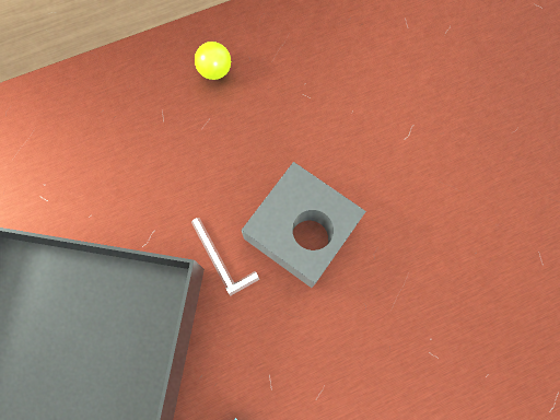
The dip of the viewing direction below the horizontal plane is 76 degrees.
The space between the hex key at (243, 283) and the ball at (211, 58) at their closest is 6.1 inches.
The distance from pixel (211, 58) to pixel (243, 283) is 9.4 inches.
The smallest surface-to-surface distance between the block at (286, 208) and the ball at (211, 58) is 5.3 inches.
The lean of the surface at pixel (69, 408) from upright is 90 degrees.
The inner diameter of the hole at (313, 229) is 1.6 inches.
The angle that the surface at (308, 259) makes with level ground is 0 degrees.
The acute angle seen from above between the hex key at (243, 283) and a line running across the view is 61 degrees.
